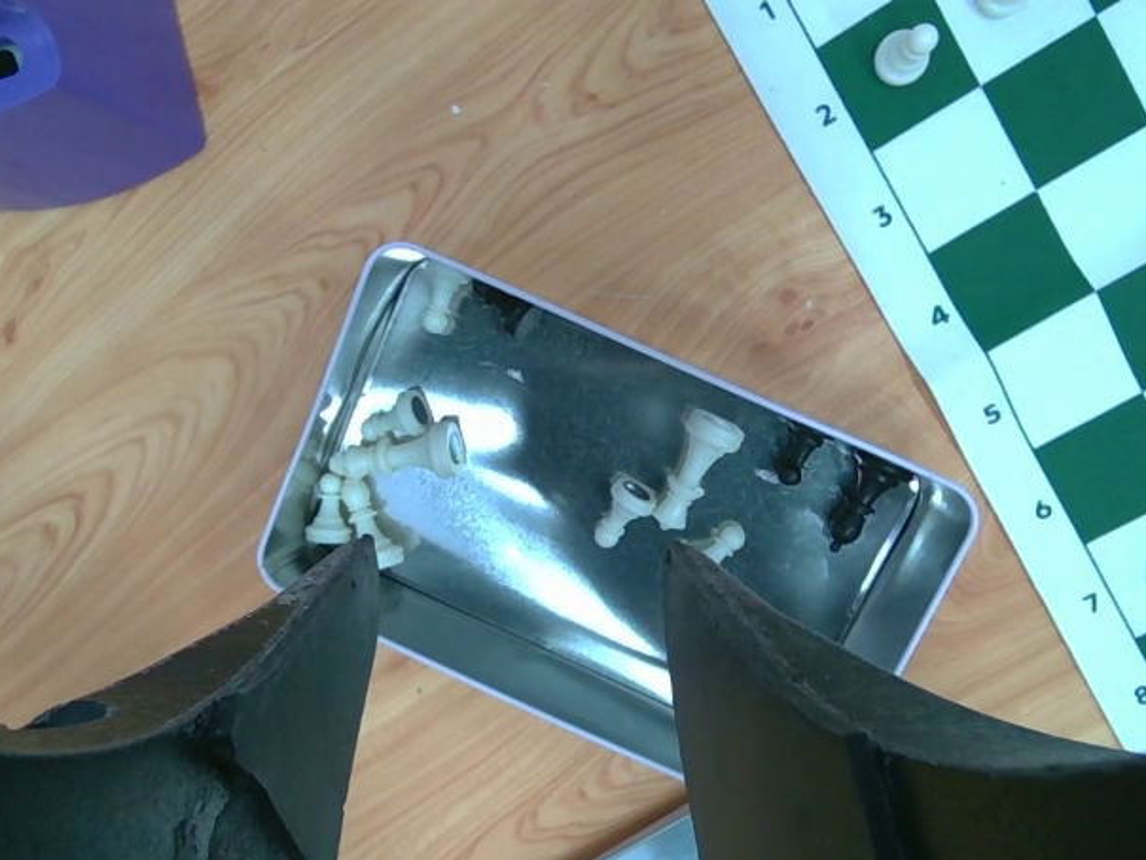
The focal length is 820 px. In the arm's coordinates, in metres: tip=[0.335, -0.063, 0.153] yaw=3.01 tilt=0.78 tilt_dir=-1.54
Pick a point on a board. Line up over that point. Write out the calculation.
Board: pixel (1067, 188)
Spot straight below the gripper: (584, 465)
Error right in the picture ~ 0.150 m
Error up in the picture ~ 0.093 m
Picture right, in the arm's axes = (cos(yaw), sin(yaw)) = (cos(3.01), sin(3.01)) = (-0.991, 0.131)
Picture up, in the arm's axes = (-sin(yaw), cos(yaw)) = (-0.131, -0.991)
Move = error right * picture right + error up * picture up = 0.150 * (-0.991, 0.131) + 0.093 * (-0.131, -0.991) = (-0.161, -0.073) m
New position = tip + move = (0.335, -0.063) + (-0.161, -0.073) = (0.174, -0.136) m
Distance to move = sqrt((-0.161)**2 + (-0.073)**2) = 0.177 m
Lined up before moving (within 0.02 m)? 0.177 >= 0.02, so no
